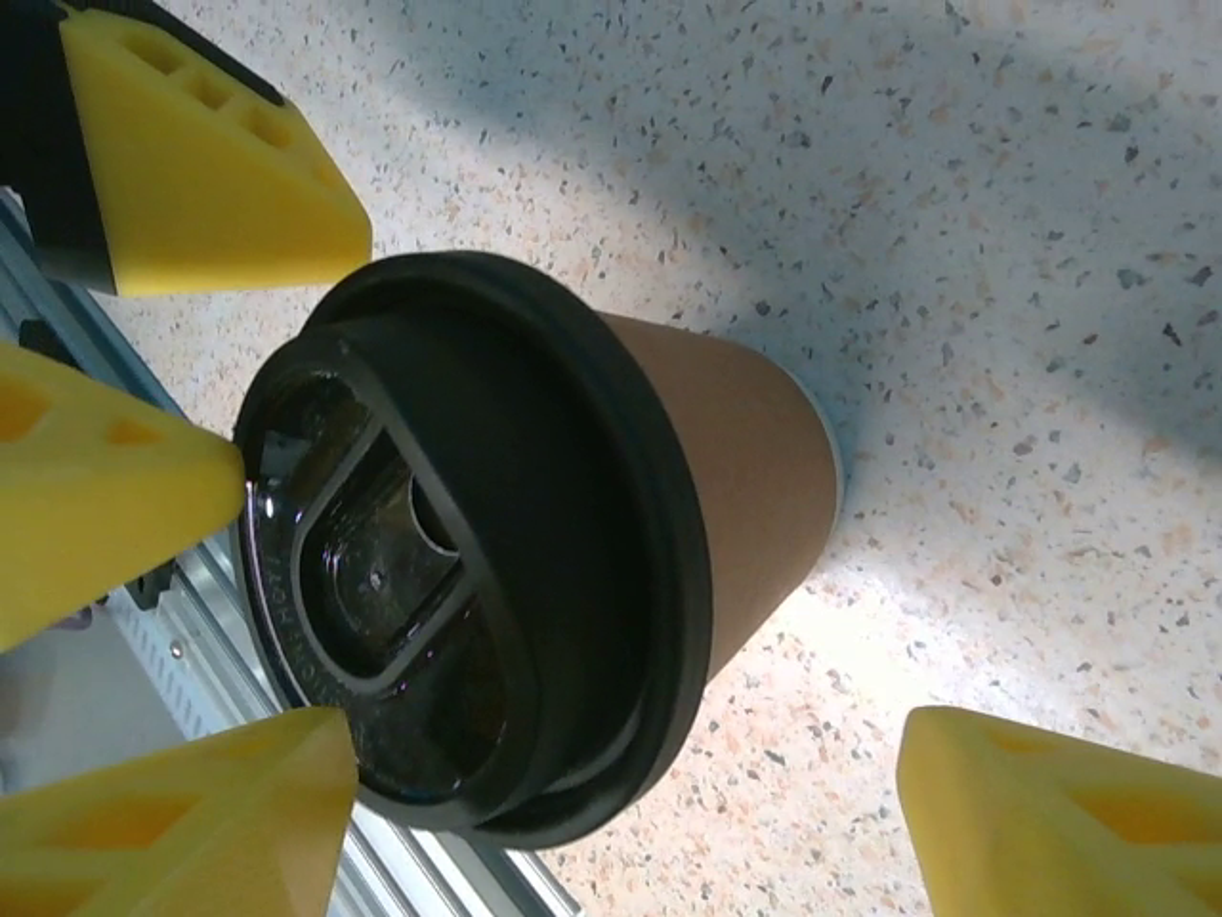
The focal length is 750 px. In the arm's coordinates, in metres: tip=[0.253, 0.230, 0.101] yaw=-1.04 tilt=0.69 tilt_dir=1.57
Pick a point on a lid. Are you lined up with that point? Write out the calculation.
Lid: pixel (472, 554)
Where the gripper would land, going straight down: (624, 743)
Offset right in the picture ~ -0.008 m
Offset up in the picture ~ 0.027 m
Picture right, in the arm's axes = (cos(yaw), sin(yaw)) = (cos(-1.04), sin(-1.04)) = (0.506, -0.862)
Picture up, in the arm's axes = (-sin(yaw), cos(yaw)) = (0.862, 0.506)
Move = offset right * picture right + offset up * picture up = -0.008 * (0.506, -0.862) + 0.027 * (0.862, 0.506) = (0.019, 0.021) m
Target = tip + move = (0.253, 0.230) + (0.019, 0.021) = (0.272, 0.251) m
Length of the move = sqrt(0.019**2 + 0.021**2) = 0.028 m
Lined up (within 0.02 m)? 0.028 >= 0.02, so no
